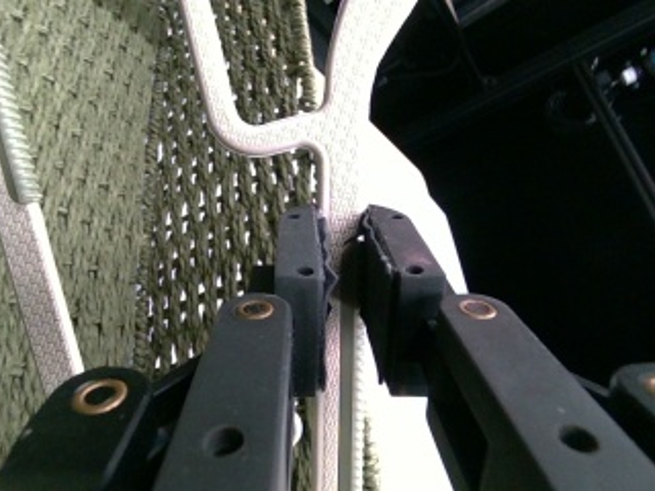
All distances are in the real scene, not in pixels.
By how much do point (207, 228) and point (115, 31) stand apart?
153 mm

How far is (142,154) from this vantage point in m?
0.248

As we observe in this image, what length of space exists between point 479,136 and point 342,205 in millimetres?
937

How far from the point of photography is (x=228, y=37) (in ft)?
0.816

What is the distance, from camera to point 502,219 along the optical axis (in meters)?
0.891

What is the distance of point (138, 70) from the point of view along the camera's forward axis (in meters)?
0.267

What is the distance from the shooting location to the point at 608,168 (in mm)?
764

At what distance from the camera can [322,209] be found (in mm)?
103

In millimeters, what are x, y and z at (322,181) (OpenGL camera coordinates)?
(-1, 15, -103)

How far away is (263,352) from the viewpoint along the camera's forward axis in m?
0.064

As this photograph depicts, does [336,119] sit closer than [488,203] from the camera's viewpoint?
Yes

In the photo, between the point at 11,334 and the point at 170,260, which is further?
the point at 170,260

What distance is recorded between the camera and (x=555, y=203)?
0.824 m

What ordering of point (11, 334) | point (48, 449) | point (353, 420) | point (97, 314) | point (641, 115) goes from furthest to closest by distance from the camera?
point (641, 115) > point (97, 314) > point (11, 334) > point (353, 420) > point (48, 449)

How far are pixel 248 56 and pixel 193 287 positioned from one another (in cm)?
12.5

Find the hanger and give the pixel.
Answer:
(338,170)

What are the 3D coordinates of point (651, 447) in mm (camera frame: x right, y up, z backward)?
(40, -25, -56)
